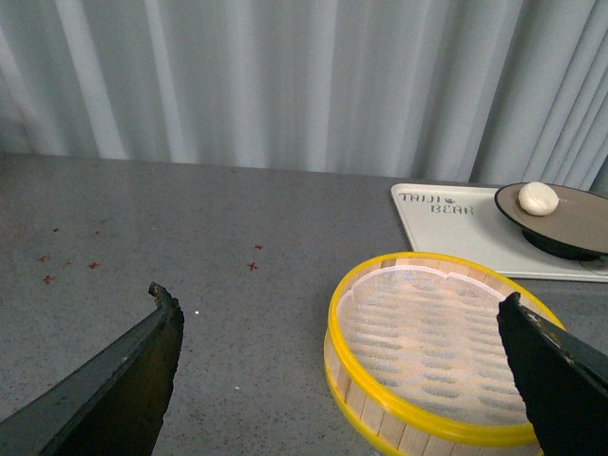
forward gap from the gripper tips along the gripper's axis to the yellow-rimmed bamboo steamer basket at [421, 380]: 149 mm
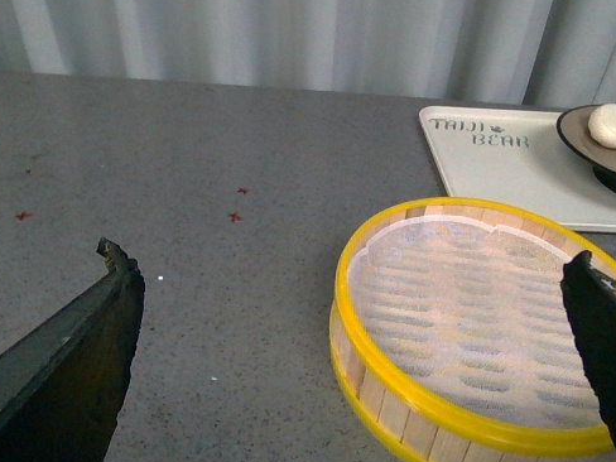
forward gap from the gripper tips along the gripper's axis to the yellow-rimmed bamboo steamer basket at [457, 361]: 153 mm
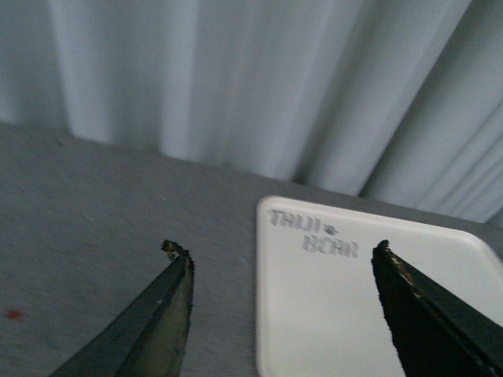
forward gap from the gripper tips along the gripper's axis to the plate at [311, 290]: 184 mm
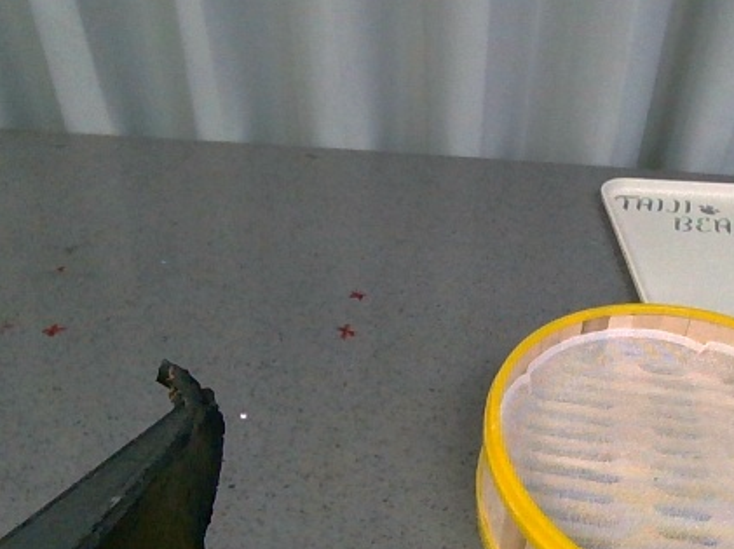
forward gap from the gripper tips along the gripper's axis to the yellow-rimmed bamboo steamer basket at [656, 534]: 151 mm
